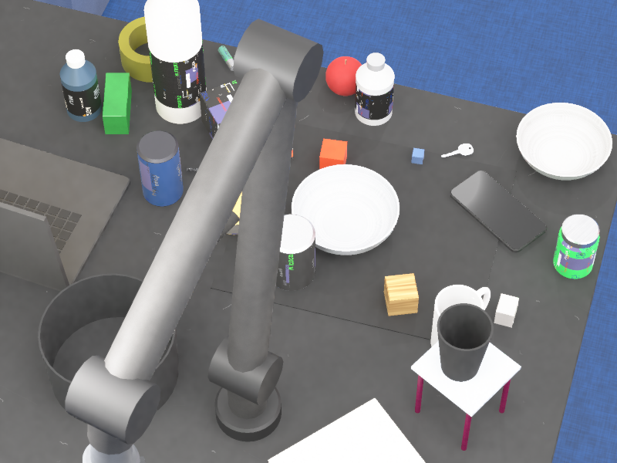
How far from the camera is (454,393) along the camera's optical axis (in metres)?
2.270

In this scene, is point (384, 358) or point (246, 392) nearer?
point (246, 392)

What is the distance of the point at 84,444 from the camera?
237.0 centimetres

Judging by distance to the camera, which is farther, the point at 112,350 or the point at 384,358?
the point at 384,358

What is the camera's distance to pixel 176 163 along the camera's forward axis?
2.553m

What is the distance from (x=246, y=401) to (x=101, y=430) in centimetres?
49.6

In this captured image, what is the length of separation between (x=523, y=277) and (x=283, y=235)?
0.392 metres

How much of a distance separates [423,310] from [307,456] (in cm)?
32.6

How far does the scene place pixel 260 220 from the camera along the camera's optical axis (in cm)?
205.4

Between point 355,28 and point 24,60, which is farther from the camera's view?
point 355,28

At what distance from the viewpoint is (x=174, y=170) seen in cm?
256.0

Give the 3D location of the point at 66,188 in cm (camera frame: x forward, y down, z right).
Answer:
(263.0, -7.0, -39.4)

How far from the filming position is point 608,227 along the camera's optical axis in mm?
2596

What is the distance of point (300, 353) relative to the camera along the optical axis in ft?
8.069

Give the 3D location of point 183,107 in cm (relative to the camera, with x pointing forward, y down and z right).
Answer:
(269.2, -20.6, -20.9)

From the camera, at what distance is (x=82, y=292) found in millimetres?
2423

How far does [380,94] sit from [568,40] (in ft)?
4.537
